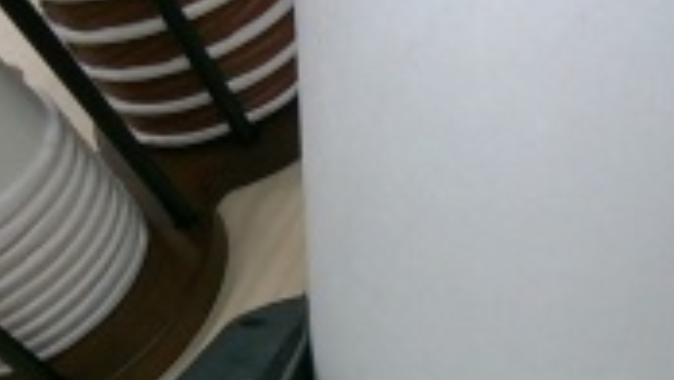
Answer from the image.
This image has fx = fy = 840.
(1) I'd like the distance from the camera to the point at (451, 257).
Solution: The camera is 2.7 inches from the point at (451, 257).
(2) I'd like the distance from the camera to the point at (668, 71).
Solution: The camera is 2.6 inches from the point at (668, 71).
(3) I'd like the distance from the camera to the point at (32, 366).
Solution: The camera is 9.4 inches from the point at (32, 366).
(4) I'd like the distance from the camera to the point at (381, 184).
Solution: The camera is 3.0 inches from the point at (381, 184).
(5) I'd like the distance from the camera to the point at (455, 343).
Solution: The camera is 2.7 inches from the point at (455, 343).
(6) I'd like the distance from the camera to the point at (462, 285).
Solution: The camera is 2.7 inches from the point at (462, 285).
